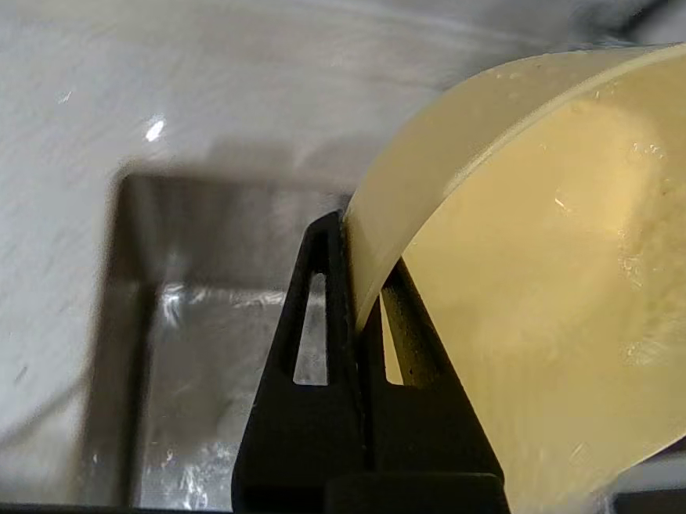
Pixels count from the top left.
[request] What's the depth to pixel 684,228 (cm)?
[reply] Maybe 14.8 cm.
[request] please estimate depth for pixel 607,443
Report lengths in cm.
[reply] That's 14.6 cm.
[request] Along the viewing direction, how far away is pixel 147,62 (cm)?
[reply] Maybe 29.8 cm.
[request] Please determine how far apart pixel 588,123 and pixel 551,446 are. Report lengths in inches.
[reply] approx 3.6 in
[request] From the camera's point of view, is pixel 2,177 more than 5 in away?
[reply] Yes.
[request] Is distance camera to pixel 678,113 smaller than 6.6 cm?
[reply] No.
